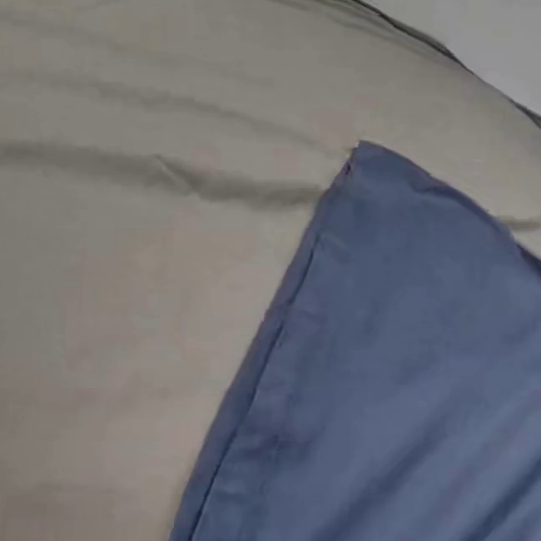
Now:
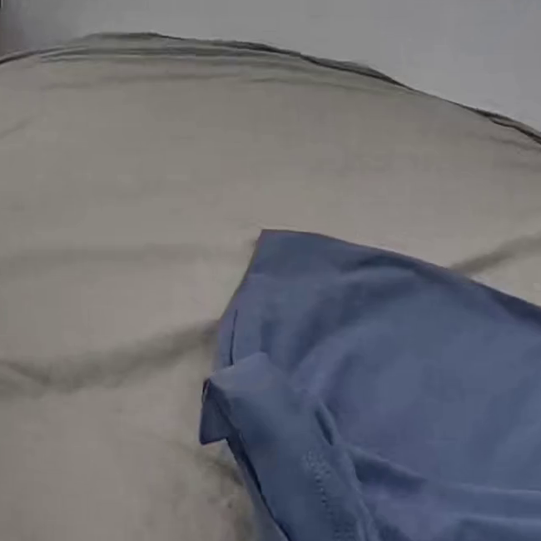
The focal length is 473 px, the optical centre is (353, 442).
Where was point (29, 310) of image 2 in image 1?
[176, 129]
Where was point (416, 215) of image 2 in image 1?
[472, 172]
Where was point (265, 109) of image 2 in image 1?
[355, 49]
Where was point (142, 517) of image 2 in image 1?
[275, 294]
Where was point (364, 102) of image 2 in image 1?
[433, 71]
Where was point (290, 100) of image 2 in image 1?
[374, 49]
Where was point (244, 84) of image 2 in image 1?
[334, 23]
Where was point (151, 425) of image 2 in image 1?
[283, 238]
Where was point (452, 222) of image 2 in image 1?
[498, 186]
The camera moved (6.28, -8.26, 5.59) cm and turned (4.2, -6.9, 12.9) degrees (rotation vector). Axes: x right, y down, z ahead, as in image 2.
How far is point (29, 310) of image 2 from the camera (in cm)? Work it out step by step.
Same point in image 1: (176, 129)
Lens distortion: too large to triangulate
Depth by eye ≈ 22.9 cm
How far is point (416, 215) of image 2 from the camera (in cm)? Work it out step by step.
Same point in image 1: (472, 172)
Lens distortion: too large to triangulate
Depth by eye ≈ 42.4 cm
